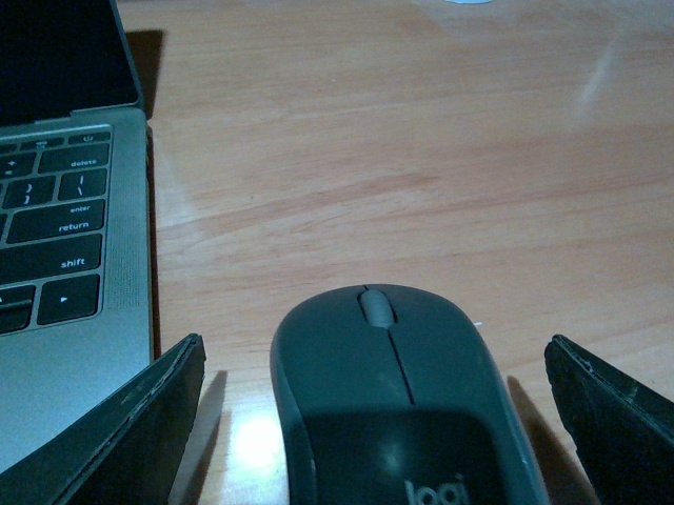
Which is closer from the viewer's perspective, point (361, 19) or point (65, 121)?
point (65, 121)

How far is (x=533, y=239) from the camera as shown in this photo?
182 millimetres

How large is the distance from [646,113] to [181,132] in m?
0.281

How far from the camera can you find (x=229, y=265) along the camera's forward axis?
0.164 metres

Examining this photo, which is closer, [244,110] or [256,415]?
[256,415]

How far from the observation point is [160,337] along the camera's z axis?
0.466 ft

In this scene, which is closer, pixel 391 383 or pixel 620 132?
pixel 391 383

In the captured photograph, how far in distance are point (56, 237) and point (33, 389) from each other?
2.41 inches

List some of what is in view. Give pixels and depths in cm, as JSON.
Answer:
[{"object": "laptop", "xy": [52, 262], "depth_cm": 14.4}, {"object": "dark grey mouse", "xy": [395, 405], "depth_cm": 8.7}]

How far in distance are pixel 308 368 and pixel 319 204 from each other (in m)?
0.106

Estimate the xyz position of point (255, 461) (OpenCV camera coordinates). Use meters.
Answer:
(-0.023, 0.057, 0.117)

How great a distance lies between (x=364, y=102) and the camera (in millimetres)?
252

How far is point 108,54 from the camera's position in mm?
201

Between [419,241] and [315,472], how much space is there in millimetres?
116

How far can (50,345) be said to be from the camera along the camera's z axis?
0.123 metres

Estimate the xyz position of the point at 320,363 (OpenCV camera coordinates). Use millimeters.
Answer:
(-4, 24, 97)

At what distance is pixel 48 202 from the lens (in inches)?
6.50

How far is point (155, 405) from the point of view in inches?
3.09
